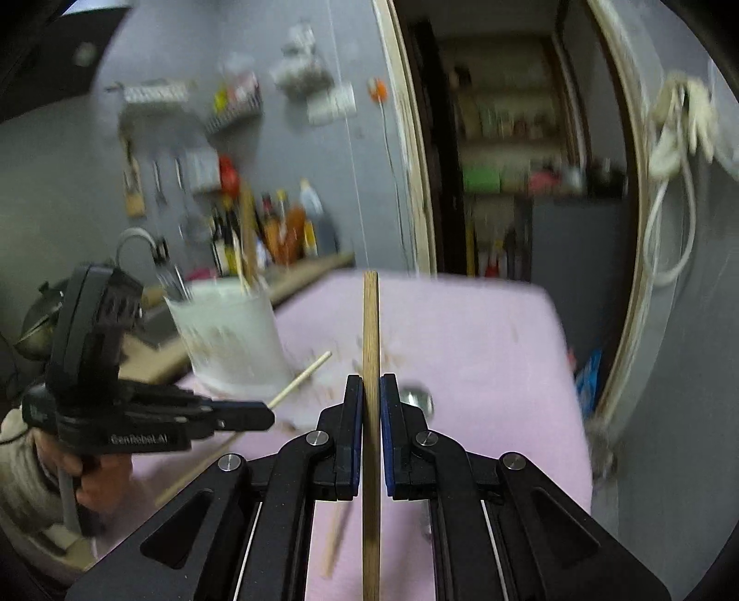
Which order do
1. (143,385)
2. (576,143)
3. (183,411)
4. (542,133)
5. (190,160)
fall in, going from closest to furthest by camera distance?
(183,411) < (143,385) < (190,160) < (576,143) < (542,133)

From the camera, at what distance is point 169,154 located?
73.5 cm

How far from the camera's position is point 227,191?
3.099 feet

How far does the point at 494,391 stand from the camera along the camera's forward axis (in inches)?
9.98

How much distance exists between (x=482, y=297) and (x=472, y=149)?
173.7 cm

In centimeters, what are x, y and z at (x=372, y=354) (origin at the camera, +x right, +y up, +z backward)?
(0.3, -2.2, -13.7)

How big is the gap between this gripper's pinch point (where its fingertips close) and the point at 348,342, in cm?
26.4

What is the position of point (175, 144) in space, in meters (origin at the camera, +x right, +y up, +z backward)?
(-0.714, 0.614, -0.746)

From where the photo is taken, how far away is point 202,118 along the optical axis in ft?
2.670

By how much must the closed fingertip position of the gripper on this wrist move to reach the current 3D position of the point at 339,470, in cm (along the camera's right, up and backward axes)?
(-0.8, -0.7, 6.1)

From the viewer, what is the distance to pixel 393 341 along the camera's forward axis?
1.244ft

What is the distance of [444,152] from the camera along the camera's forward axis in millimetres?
1327

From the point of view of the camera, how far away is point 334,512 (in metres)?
0.167

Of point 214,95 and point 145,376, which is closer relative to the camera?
point 145,376

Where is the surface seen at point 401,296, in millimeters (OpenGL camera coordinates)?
(62, 23, -505)

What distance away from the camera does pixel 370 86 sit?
0.643 m

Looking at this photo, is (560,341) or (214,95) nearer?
(560,341)

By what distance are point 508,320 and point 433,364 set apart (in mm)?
149

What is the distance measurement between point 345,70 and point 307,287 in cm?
69.2

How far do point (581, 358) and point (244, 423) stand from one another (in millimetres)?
1366

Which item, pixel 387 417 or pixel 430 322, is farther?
pixel 430 322

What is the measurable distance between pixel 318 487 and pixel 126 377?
51.9cm

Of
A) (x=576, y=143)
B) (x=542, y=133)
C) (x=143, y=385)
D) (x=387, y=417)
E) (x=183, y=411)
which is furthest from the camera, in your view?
(x=542, y=133)

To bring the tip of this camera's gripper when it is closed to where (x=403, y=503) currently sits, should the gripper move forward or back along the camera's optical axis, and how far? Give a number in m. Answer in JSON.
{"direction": "forward", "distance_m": 0.039}

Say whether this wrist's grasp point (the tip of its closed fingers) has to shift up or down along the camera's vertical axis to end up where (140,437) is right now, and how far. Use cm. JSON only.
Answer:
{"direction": "down", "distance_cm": 2.3}

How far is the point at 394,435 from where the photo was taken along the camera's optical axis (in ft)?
0.268
